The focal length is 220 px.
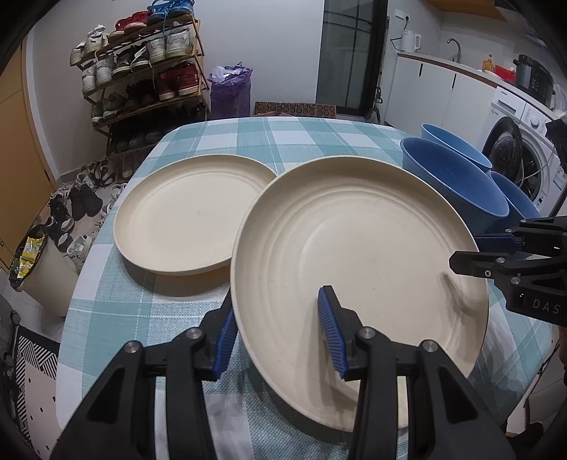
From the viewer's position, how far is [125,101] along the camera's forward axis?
2.428ft

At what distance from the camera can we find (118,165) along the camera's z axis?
3.384ft

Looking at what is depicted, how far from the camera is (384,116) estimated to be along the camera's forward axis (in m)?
1.784

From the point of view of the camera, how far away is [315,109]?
112.8cm

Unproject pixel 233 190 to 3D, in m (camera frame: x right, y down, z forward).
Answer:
(-0.060, -0.056, 0.262)

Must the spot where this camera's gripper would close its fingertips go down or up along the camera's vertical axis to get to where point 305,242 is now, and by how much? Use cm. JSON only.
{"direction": "up", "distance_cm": 3.0}

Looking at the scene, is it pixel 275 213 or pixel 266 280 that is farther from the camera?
pixel 275 213

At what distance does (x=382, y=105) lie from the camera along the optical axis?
1692 mm

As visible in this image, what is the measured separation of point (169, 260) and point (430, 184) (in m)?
0.262

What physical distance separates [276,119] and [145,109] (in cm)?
78.9

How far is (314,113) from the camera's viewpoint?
1133 mm

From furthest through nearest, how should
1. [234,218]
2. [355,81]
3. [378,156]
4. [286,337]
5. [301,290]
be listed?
[355,81]
[378,156]
[234,218]
[301,290]
[286,337]

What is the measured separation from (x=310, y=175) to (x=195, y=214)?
0.141 m

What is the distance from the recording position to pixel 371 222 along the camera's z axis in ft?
0.539

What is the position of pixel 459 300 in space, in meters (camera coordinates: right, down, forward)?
(0.147, 0.054, 0.129)

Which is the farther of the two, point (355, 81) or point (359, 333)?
point (355, 81)

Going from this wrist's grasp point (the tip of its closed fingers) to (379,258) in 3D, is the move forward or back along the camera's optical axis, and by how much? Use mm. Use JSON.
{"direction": "forward", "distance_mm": 19}

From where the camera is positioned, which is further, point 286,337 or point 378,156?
point 378,156

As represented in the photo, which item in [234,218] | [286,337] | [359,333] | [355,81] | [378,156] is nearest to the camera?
[359,333]

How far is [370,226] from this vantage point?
162 millimetres

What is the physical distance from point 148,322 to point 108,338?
0.046 m

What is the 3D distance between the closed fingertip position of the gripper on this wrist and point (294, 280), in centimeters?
1.1

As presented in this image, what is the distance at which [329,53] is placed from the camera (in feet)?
4.435

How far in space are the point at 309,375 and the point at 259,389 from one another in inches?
1.94

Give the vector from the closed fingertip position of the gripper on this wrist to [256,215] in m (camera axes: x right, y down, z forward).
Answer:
(-0.015, -0.047, 0.004)

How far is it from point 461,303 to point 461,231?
0.205 feet

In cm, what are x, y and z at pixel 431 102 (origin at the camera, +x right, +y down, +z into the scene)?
(114.0, -101.2, 113.4)
